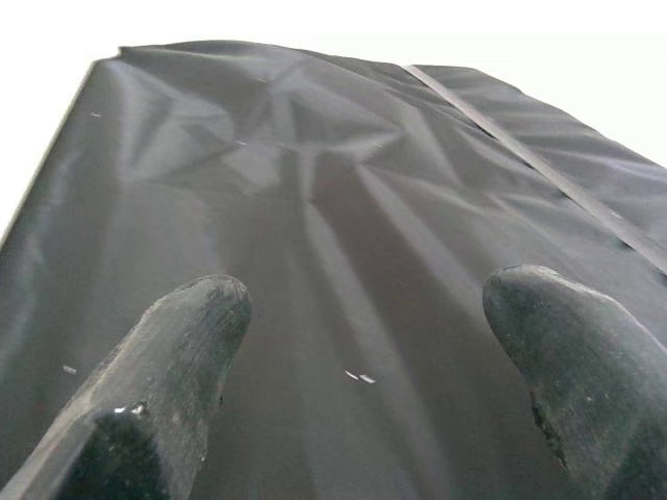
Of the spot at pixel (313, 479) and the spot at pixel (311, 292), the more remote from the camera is the spot at pixel (311, 292).
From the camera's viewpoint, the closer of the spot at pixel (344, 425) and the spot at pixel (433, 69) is the spot at pixel (344, 425).
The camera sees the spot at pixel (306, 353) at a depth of 129 millimeters.
